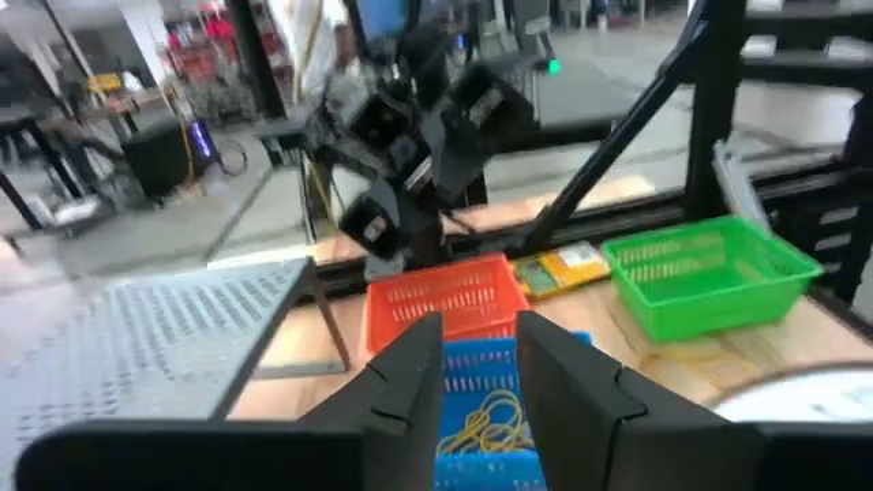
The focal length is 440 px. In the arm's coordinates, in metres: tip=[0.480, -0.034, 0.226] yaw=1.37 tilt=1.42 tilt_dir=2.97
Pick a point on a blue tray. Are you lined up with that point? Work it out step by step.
Blue tray: at (480, 370)
Spot straight below the gripper: below the image
Offset right in the image ≈ -0.016 m
Offset up in the image ≈ 0.201 m
Image right, in the arm's axes = (cos(yaw), sin(yaw)) = (cos(1.37), sin(1.37)) = (0.199, 0.980)
Image up, in the arm's axes = (-sin(yaw), cos(yaw)) = (-0.980, 0.199)
Move = offset right × image right + offset up × image up = -0.016 × (0.199, 0.980) + 0.201 × (-0.980, 0.199) = (-0.200, 0.024) m
New position = tip + move = (0.480, -0.034) + (-0.200, 0.024) = (0.280, -0.010) m
Length of the move = √((-0.200)² + 0.024²) = 0.201 m
Lined up (within 0.02 m)? 0.201 ≥ 0.02, so no
